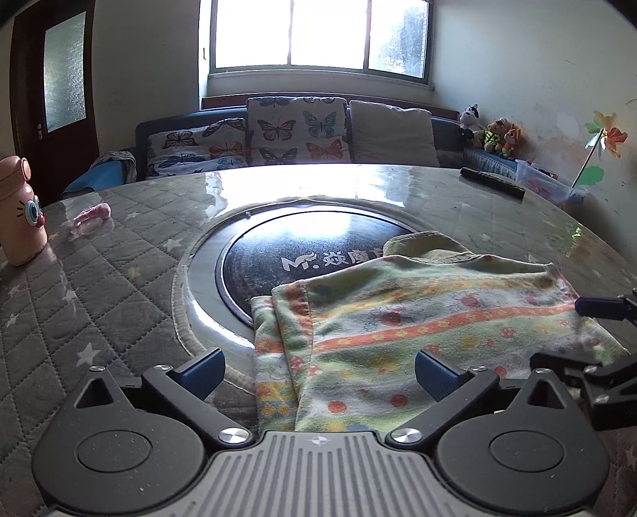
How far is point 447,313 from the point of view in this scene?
0.651ft

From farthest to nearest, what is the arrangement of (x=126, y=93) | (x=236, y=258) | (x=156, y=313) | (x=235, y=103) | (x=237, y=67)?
(x=237, y=67)
(x=235, y=103)
(x=126, y=93)
(x=236, y=258)
(x=156, y=313)

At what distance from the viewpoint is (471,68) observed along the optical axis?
5.761 feet

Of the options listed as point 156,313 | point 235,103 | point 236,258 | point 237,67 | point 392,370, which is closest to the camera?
point 392,370

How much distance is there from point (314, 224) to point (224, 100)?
1949 millimetres

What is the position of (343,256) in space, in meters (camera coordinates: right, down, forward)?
(0.023, -0.024, 0.303)

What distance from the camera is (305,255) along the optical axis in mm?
302

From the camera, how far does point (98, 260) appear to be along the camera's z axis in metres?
0.272

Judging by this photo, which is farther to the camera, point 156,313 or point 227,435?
point 156,313

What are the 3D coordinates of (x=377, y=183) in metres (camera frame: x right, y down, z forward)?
(0.099, -0.169, 0.493)

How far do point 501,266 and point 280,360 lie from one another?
0.758 feet

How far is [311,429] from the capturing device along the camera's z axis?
126mm

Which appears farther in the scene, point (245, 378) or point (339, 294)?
point (339, 294)

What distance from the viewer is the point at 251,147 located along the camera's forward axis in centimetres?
159.3

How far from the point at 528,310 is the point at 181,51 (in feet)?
6.950

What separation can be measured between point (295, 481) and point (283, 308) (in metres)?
0.170

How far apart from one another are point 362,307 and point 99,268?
0.281 meters

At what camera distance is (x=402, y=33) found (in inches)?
79.96

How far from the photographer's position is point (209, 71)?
1.925 metres

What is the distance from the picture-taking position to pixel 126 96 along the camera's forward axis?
52.64 inches

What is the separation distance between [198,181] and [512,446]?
1.806ft

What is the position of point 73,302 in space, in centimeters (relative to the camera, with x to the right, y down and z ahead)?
(-24.2, 2.2, 21.4)
